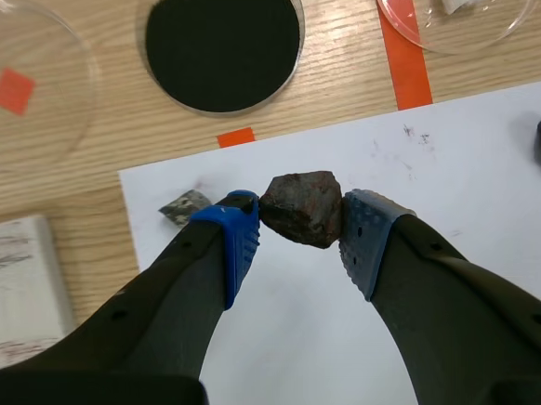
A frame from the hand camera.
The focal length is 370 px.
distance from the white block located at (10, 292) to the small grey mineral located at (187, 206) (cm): 11
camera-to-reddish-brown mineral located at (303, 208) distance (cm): 13
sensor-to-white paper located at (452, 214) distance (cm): 21
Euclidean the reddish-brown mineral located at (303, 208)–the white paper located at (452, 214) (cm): 12
